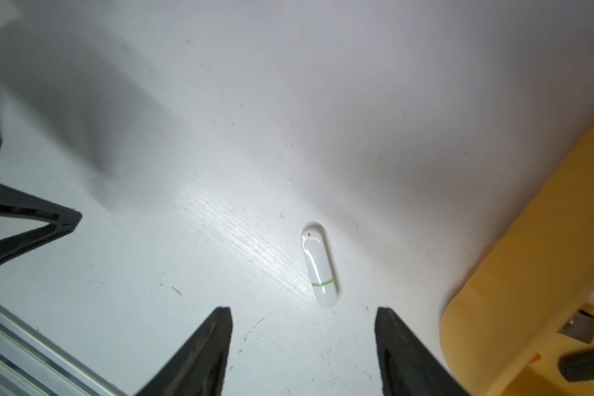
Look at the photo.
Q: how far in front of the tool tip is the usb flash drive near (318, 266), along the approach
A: About 6.4 centimetres.
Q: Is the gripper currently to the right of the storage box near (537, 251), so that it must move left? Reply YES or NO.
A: NO.
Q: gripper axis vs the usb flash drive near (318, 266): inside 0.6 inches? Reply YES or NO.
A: NO.
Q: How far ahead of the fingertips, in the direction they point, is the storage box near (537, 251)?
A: About 3.5 centimetres.
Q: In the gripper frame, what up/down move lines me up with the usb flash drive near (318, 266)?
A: Down 3.3 centimetres.
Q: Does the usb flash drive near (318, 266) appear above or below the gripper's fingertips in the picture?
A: Above.
